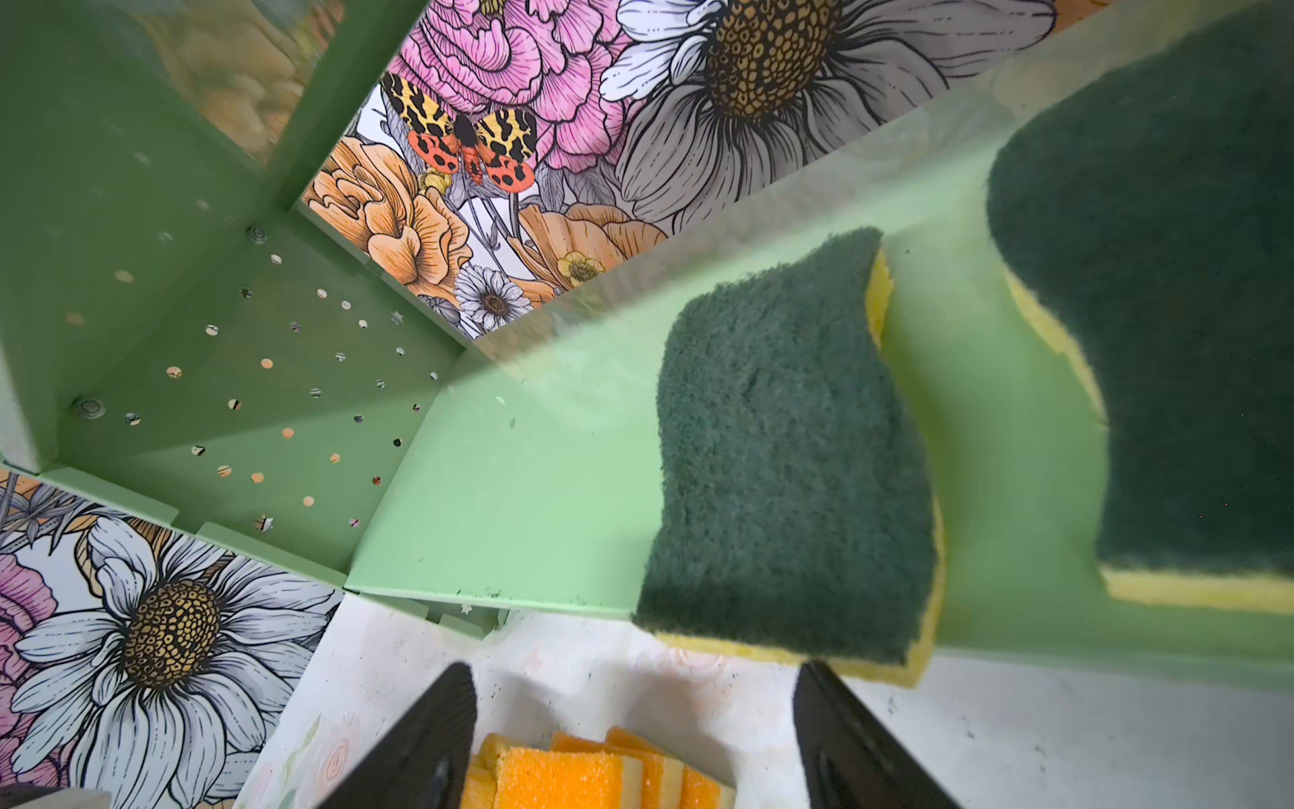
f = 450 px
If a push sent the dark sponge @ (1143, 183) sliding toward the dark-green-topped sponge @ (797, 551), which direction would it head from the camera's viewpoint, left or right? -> left
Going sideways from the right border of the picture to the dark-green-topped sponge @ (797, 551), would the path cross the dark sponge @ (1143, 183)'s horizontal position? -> yes
